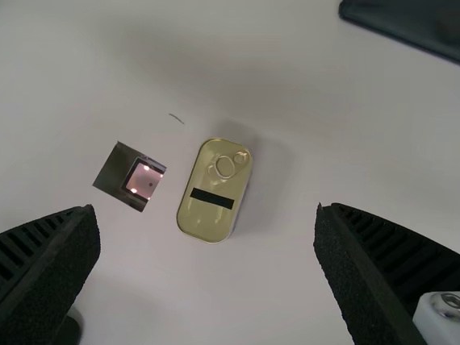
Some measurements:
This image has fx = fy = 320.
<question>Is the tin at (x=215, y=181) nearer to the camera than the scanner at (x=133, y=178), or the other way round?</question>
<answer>Going with the tin.</answer>
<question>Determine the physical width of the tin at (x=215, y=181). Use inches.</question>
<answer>My estimate is 2.2 in.</answer>
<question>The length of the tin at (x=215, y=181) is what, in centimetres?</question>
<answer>That's around 9.9 cm.</answer>
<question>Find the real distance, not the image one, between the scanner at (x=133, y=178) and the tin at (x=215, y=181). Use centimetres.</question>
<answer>approx 11.5 cm</answer>
